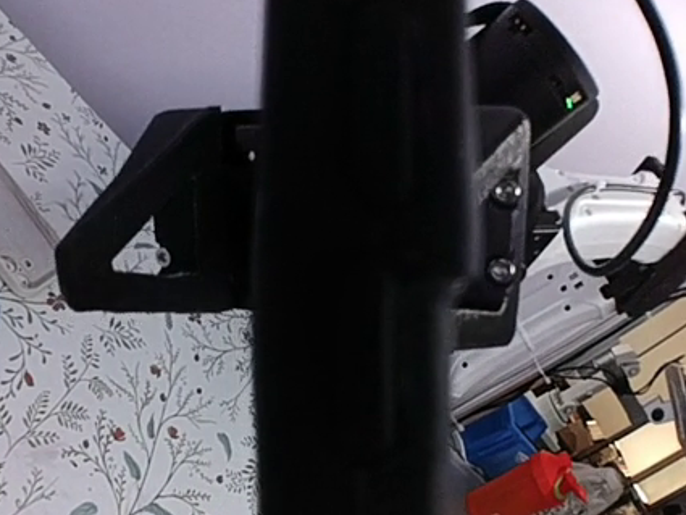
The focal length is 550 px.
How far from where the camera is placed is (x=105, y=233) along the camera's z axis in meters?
0.11

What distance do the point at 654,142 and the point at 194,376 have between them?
619 mm

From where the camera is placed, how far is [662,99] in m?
0.60

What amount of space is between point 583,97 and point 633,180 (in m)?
0.19

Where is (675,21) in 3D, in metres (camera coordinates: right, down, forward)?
(0.410, -0.291, 0.553)

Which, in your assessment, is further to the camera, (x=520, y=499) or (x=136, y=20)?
(x=520, y=499)

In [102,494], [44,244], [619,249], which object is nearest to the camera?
[102,494]

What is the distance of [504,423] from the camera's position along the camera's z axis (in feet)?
2.85

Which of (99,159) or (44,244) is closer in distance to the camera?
(44,244)

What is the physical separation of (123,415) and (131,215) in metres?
0.32

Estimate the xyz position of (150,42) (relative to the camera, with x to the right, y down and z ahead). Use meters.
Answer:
(-0.227, -0.256, 0.594)

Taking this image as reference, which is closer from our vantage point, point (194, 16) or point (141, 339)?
point (141, 339)

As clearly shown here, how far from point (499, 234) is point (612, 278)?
37.1 centimetres

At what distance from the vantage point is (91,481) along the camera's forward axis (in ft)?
1.08

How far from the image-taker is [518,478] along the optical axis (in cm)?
76.0

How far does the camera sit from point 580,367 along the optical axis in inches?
30.37

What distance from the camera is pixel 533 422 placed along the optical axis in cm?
98.8

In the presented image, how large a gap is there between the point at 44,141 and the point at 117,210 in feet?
1.50

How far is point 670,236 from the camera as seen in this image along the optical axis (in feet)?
1.29

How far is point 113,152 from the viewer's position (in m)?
0.58

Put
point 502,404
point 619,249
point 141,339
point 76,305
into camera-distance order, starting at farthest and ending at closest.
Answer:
1. point 502,404
2. point 141,339
3. point 619,249
4. point 76,305

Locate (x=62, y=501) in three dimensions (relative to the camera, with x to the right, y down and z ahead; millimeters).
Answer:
(-181, 158, 300)

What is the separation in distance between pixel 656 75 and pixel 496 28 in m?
0.52
